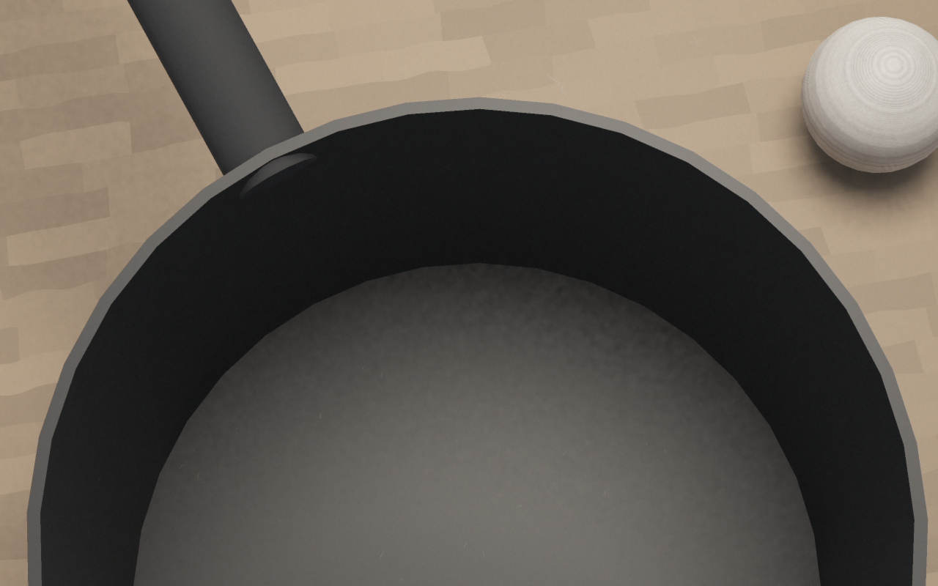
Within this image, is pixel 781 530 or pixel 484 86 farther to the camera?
pixel 484 86

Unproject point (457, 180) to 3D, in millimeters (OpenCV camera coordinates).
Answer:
(-3, -29, 532)

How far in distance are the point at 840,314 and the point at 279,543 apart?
0.178 m

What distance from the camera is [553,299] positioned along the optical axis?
0.592m

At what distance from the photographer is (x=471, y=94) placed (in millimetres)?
614

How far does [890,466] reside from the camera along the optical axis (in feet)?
1.575

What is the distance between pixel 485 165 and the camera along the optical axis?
1.716 ft

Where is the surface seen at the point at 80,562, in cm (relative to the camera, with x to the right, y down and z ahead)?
(-9.4, 6.5, 50.1)

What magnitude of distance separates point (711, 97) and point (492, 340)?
0.099m

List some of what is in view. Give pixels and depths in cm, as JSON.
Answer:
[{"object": "ball", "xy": [873, 94], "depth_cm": 56.9}]

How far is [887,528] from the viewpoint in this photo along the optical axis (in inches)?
19.15

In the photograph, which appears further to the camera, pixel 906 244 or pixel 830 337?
pixel 906 244

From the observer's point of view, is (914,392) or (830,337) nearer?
(830,337)

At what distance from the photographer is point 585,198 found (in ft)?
1.748

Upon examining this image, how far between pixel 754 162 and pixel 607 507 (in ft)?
0.369

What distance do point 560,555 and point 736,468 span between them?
0.055 metres

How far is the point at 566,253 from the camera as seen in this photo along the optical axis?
1.890 feet

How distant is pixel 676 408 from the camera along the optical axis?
582 millimetres
